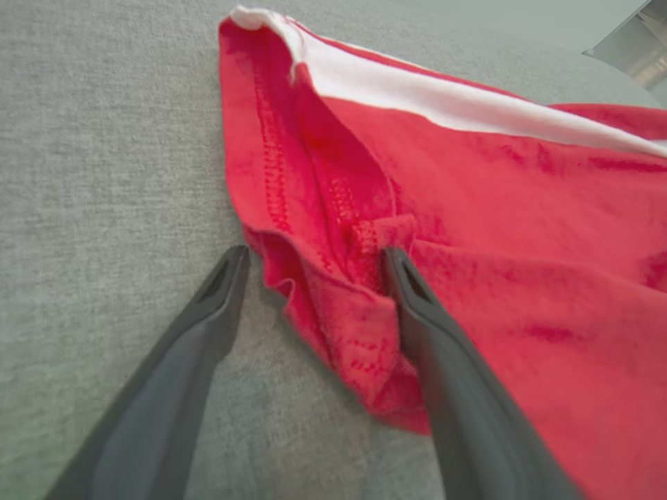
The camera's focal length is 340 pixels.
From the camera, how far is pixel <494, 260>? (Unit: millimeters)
It's 117 millimeters away.

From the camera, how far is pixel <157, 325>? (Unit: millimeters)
It's 78 millimeters away.

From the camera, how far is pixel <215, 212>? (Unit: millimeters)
It's 97 millimeters away.

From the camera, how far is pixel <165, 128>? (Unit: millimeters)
It's 101 millimeters away.

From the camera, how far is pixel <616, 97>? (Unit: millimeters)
It's 329 millimeters away.

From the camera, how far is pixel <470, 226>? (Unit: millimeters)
It's 128 millimeters away.

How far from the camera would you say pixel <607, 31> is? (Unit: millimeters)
830 millimeters from the camera.

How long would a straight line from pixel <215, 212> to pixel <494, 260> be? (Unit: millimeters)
Estimated: 92 millimeters.

